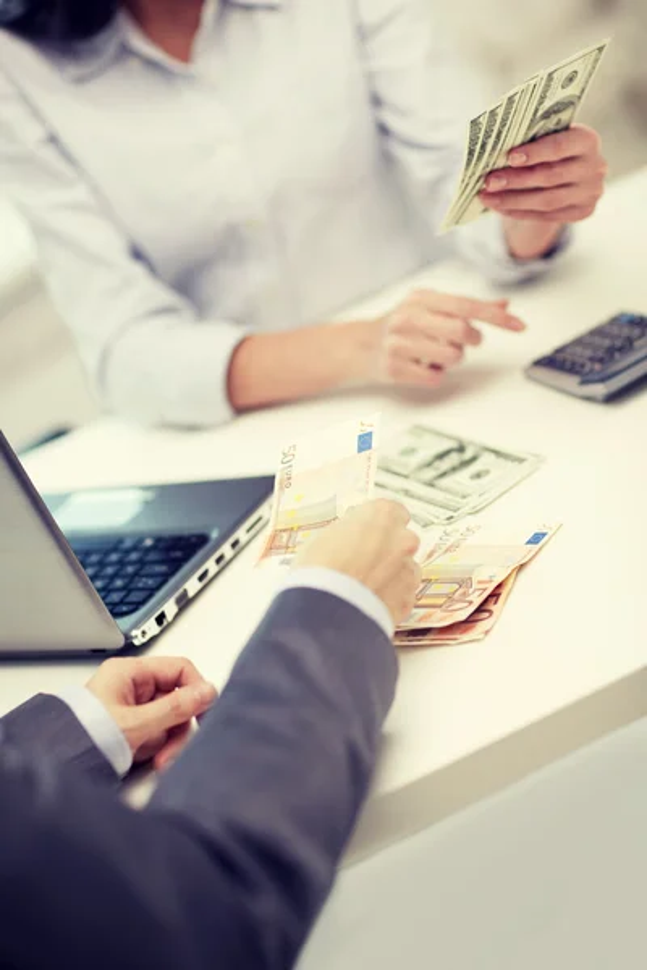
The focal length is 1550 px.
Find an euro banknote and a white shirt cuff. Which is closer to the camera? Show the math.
Euro banknote: pixel (471, 569), depth: about 102.0 cm
White shirt cuff: pixel (342, 592), depth: about 92.0 cm
Compare the depths: 92.0 < 102.0
Closer to the camera: white shirt cuff
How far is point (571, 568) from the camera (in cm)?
99.3
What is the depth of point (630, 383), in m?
1.166
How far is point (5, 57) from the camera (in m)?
1.481
